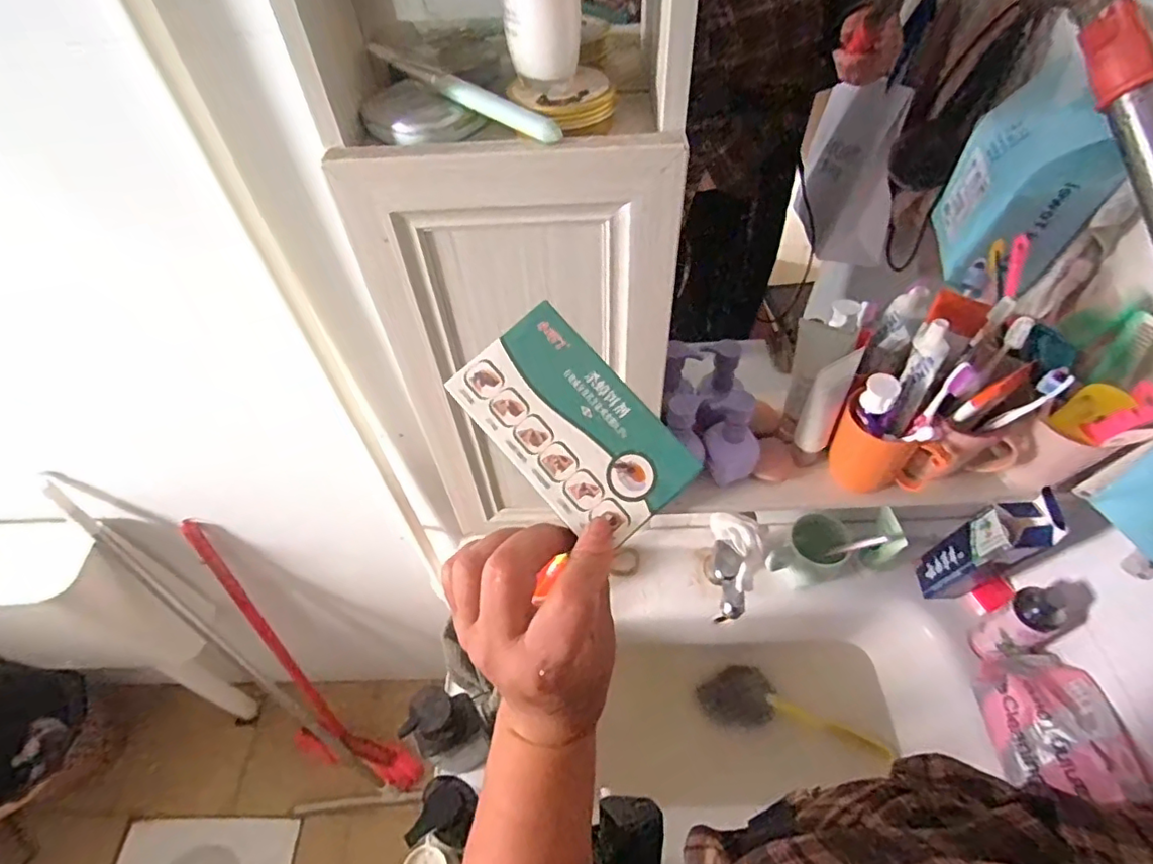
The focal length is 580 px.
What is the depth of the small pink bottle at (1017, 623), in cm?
71.5
